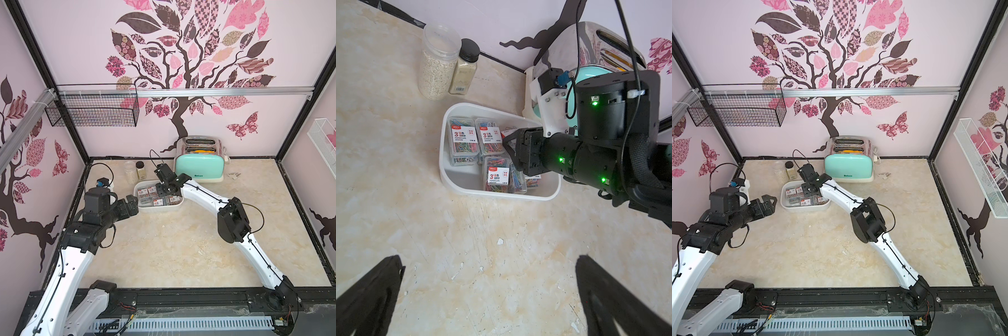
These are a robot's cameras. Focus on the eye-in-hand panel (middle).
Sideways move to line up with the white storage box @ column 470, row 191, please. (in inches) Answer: About 0.9 in left, I think.
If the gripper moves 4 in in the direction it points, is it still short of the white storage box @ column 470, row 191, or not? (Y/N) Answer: Y
